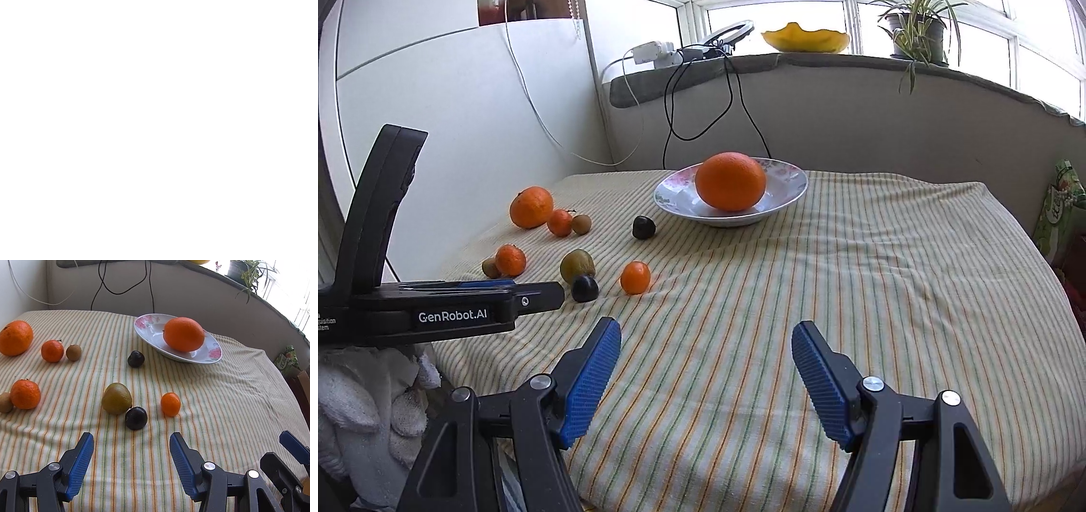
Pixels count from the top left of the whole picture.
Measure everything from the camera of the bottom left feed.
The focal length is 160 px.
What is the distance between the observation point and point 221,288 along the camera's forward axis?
489mm

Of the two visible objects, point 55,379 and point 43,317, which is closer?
point 55,379

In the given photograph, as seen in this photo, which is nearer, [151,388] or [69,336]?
[151,388]

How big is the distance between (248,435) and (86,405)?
23.0 cm

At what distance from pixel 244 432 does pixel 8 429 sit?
1.014 ft

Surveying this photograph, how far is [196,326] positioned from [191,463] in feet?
0.777

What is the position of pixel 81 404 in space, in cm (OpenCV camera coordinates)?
(-8.5, 2.2, 16.8)

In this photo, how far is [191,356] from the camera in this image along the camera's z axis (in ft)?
0.963

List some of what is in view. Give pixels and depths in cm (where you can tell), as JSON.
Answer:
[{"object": "green packet", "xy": [287, 359]}, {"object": "potted plant", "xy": [245, 269]}, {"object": "green-brown pear", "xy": [115, 398], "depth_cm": 16.0}, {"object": "flowered plate", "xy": [212, 351], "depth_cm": 29.7}]

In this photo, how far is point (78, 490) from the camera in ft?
0.219

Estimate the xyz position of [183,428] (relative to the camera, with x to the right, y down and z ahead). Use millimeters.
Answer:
(34, 50, 180)

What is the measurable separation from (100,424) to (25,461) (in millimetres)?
92

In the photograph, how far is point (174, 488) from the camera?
0.424ft

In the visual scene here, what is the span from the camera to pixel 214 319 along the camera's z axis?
59.1cm

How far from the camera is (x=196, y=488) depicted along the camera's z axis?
6.5cm

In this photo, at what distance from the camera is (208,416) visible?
20.5 cm

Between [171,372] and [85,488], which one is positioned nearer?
[85,488]

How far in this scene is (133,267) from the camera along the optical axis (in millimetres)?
425
